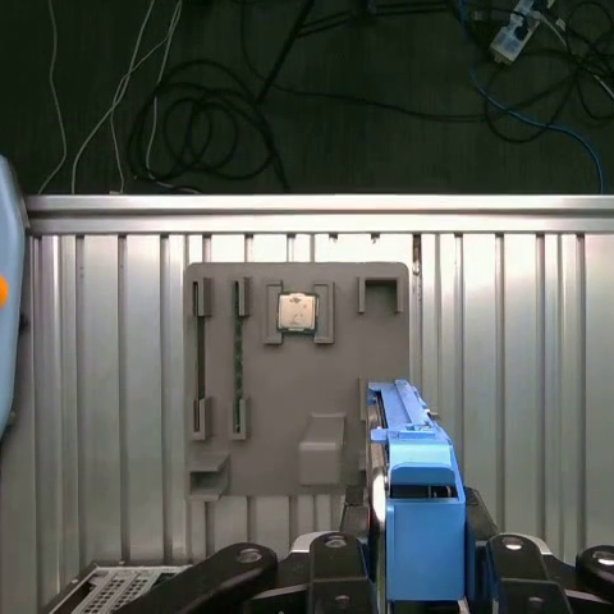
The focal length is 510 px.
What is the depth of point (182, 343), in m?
0.478
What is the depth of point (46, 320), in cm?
47.3
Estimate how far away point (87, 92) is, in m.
1.320
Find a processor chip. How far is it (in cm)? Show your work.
Location: (297, 307)
Edge pixels: (296, 293), (296, 331)
Size in the image = 331 - 293 = 38 px
Actual size ≈ 3.5 cm
Distance = focal length × actual size / size in the image = 510 × 3.5 / 38 = 47.0 cm
